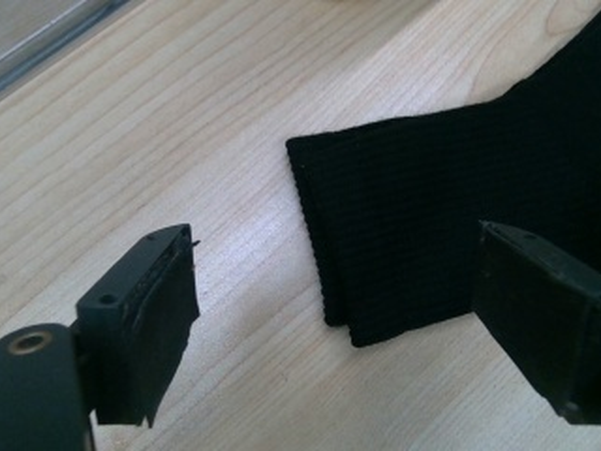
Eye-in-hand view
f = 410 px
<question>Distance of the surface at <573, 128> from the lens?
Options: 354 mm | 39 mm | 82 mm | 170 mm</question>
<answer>170 mm</answer>
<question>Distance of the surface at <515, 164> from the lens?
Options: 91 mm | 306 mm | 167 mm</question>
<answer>167 mm</answer>
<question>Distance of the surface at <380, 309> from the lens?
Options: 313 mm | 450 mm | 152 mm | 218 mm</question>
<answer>152 mm</answer>
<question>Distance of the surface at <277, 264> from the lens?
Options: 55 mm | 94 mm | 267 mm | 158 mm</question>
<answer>158 mm</answer>
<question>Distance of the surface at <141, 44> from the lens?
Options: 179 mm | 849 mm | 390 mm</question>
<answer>179 mm</answer>
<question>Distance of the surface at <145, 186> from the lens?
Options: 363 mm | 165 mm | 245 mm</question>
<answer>165 mm</answer>
